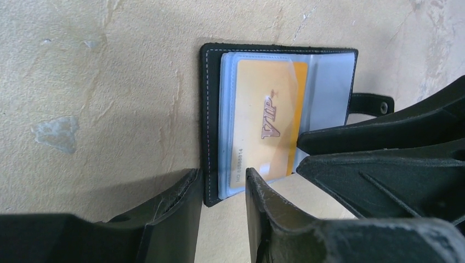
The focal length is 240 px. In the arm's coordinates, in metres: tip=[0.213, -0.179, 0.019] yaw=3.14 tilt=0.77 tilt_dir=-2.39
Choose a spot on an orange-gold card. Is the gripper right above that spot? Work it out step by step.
Orange-gold card: at (270, 81)
Where the gripper would land: (220, 171)
Gap right in the picture ≈ 0.036 m
Gap up in the picture ≈ 0.054 m
Picture right, in the arm's axes = (cos(yaw), sin(yaw)) = (cos(3.14), sin(3.14)) = (-1.000, 0.002)
Picture up, in the arm's axes = (-sin(yaw), cos(yaw)) = (-0.002, -1.000)
Move = gap right × picture right + gap up × picture up = 0.036 × (-1.000, 0.002) + 0.054 × (-0.002, -1.000) = (-0.036, -0.054) m
New position = tip + move = (0.213, -0.179) + (-0.036, -0.054) = (0.177, -0.233) m
Distance to move = √((-0.036)² + (-0.054)²) = 0.065 m
Lined up (within 0.02 m)? 0.065 ≥ 0.02, so no
